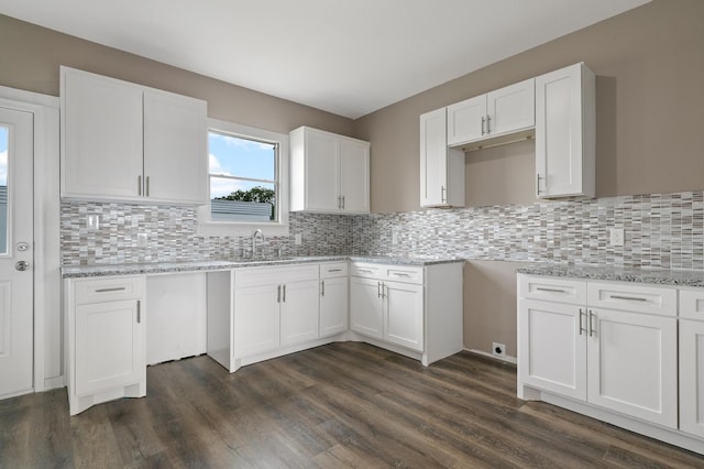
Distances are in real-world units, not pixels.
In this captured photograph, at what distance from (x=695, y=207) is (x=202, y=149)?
373 centimetres

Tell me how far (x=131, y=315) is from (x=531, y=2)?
3535 mm

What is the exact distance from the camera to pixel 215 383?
2.91 metres

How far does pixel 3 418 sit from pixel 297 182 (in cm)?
299

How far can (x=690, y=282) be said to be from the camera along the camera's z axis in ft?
6.34

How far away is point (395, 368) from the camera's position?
324 centimetres

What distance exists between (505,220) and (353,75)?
6.66ft

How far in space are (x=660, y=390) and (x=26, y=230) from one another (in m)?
4.25

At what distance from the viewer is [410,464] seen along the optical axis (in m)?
1.88

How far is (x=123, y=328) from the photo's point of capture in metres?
2.59

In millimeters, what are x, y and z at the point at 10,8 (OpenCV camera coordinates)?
(-2400, -1588, 2588)

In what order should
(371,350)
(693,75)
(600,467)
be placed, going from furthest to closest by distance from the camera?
1. (371,350)
2. (693,75)
3. (600,467)

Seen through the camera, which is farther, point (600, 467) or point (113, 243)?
point (113, 243)

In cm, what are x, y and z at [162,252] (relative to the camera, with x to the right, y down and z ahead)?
(-173, 17, 335)

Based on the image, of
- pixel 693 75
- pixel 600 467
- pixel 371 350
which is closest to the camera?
pixel 600 467

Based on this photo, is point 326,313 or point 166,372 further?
point 326,313

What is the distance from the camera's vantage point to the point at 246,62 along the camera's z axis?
3.36m

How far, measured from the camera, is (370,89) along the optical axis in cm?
401

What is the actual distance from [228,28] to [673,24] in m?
3.12

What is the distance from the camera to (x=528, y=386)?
2596mm

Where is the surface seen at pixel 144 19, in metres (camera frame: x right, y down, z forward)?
(-1.52, -1.58, 2.70)

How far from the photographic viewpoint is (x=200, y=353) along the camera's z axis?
3.58 m

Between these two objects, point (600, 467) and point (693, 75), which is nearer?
point (600, 467)
